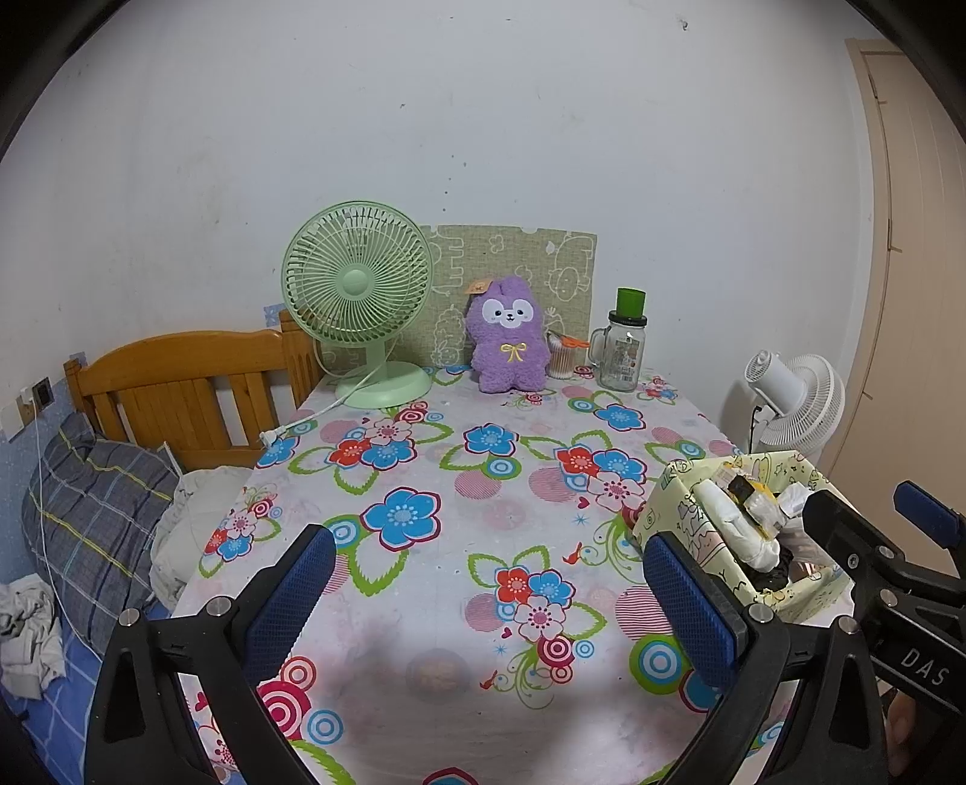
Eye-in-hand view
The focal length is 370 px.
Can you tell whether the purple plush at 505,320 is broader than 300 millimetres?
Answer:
nope
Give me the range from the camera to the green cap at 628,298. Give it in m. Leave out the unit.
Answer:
0.595
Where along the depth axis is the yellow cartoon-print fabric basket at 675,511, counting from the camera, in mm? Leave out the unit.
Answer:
265
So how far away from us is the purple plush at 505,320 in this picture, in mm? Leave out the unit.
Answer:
629
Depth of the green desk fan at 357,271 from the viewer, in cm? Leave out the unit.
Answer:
44.1
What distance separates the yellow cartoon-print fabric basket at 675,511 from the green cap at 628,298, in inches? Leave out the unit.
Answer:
17.6
